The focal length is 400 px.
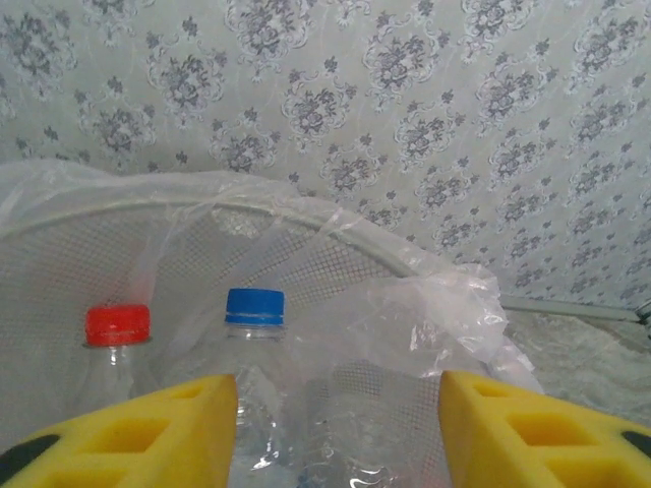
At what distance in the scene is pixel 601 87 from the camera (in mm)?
381

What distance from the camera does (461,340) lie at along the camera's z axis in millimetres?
173

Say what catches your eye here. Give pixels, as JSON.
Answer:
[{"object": "red-capped bottle", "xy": [117, 325]}, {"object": "blue-capped bottle", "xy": [254, 305]}]

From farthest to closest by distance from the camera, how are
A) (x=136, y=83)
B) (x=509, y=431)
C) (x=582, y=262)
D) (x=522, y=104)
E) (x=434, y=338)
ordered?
1. (x=582, y=262)
2. (x=522, y=104)
3. (x=136, y=83)
4. (x=434, y=338)
5. (x=509, y=431)

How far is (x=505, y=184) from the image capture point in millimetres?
469

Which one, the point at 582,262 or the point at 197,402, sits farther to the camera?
the point at 582,262

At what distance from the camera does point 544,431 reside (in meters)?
0.070

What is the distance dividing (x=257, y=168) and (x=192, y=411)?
0.368 meters

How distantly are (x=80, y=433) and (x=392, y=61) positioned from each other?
35.2 centimetres

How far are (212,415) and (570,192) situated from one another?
0.532 metres

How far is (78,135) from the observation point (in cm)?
37.1

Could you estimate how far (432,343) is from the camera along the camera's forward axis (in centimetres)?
17.6

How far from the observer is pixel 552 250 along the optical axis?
57.9cm

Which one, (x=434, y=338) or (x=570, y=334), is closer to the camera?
(x=434, y=338)

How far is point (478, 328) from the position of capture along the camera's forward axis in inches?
6.92

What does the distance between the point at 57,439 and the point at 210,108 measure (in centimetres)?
34.5

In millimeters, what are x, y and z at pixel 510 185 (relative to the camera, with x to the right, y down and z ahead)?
(213, -70, 472)

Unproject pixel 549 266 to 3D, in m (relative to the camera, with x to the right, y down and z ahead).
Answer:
(0.337, 0.034, 0.609)
